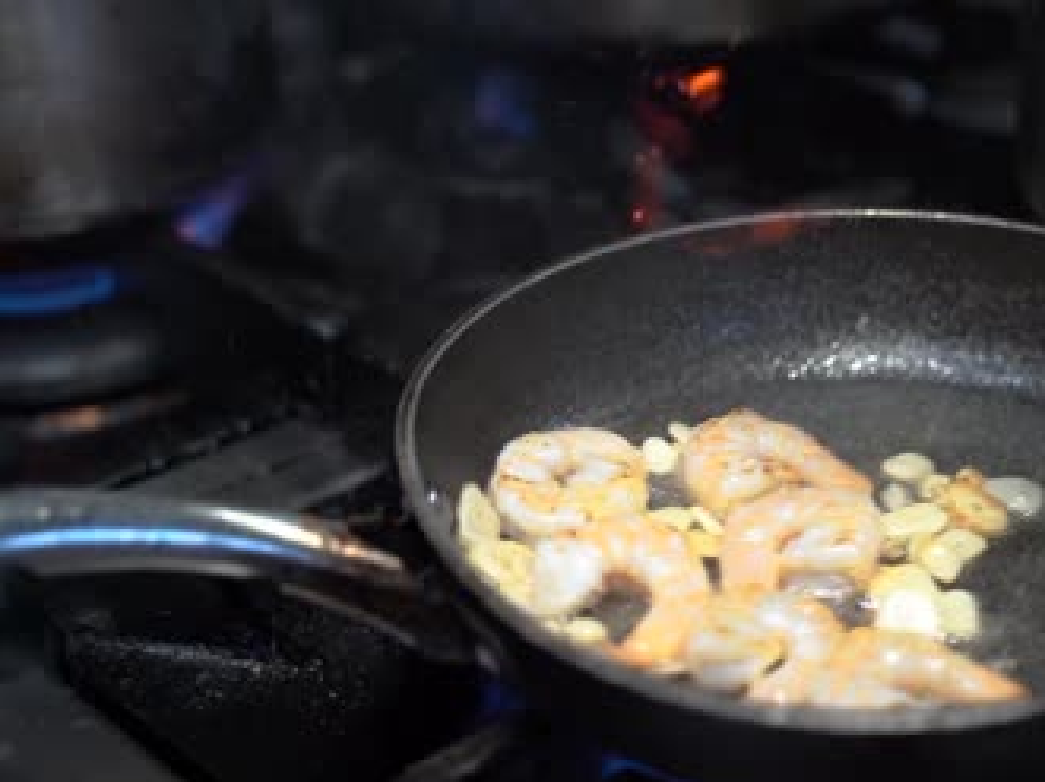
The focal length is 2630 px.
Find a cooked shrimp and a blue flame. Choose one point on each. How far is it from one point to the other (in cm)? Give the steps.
Cooked shrimp: at (907, 672), depth ≈ 65.9 cm
Blue flame: at (644, 770), depth ≈ 62.6 cm
Difference in the image plane ≈ 6.8 cm
Depth difference = 65.9 − 62.6 = 3.3 cm
Distance = √(difference in the image plane² + depth difference²) = √(6.8² + 3.3²) = 7.6 cm
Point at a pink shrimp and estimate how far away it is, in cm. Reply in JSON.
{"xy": [758, 460], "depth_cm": 77.3}
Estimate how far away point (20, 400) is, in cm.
88.3
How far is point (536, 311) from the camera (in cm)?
80.7
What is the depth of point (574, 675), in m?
0.606
